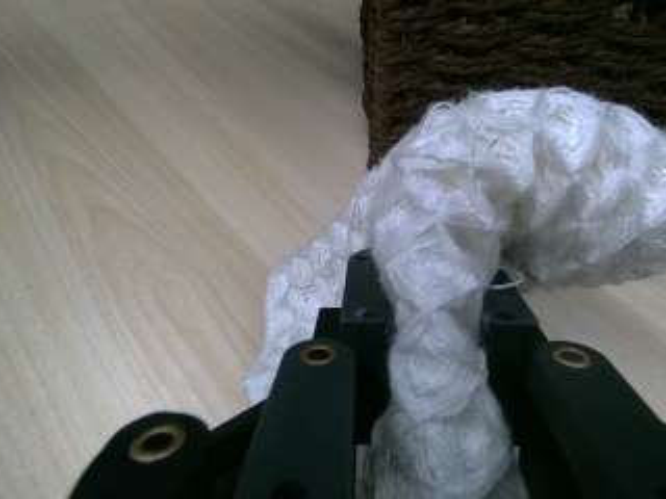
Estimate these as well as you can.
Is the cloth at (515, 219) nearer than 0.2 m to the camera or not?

Yes.

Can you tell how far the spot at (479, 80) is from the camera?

I'd say 0.167 m.

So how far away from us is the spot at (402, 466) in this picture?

0.070 m.

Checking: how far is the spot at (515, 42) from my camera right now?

The spot at (515, 42) sits about 0.154 m away.

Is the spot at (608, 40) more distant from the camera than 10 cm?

Yes.

